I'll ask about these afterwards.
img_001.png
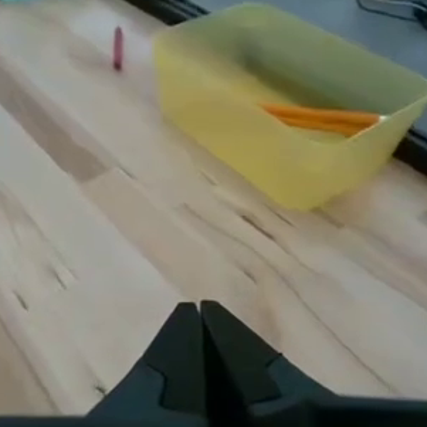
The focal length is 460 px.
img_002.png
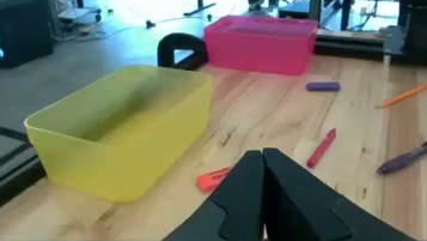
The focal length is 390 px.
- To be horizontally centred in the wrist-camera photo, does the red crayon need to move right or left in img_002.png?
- Left.
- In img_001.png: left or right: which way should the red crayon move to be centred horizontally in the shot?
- Right.
